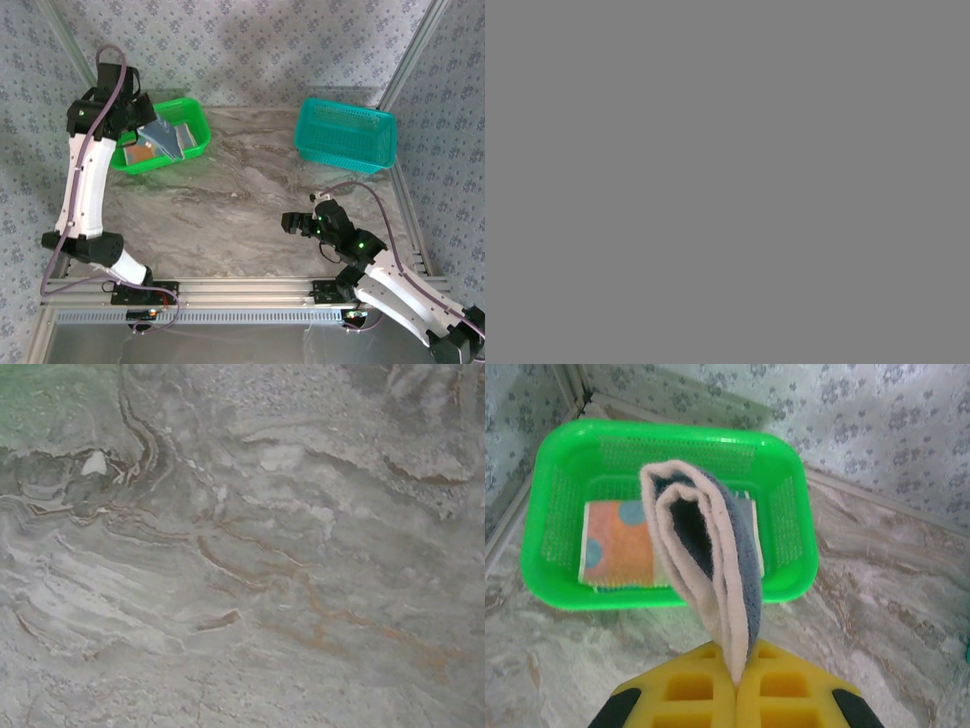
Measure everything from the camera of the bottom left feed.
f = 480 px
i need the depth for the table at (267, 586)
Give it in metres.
0.232 m
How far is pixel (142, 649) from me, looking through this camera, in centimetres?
25.2 cm
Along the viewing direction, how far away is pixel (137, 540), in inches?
11.0 in
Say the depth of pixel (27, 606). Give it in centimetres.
30.1 cm
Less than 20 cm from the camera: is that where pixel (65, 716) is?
no
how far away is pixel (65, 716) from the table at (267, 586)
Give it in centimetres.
13.4 cm
